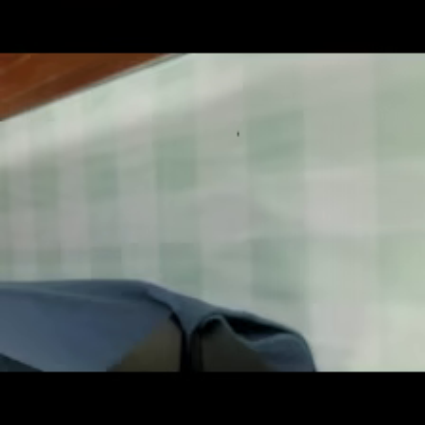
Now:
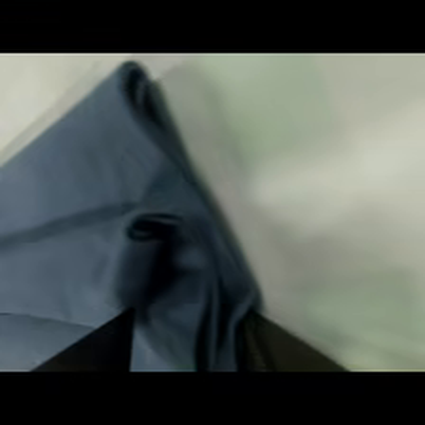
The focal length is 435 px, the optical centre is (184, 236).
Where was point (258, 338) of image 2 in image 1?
on the gripper
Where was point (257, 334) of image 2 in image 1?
on the gripper
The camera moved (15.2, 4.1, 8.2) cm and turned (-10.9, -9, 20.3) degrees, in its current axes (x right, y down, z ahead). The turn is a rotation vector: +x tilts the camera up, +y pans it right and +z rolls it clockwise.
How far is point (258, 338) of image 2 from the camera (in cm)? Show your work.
Same point in image 1: it moves with the camera, so can't triangulate
Depth by eye ≈ 16.5 cm
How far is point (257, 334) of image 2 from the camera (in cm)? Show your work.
Same point in image 1: it moves with the camera, so can't triangulate
Depth by eye ≈ 16.7 cm
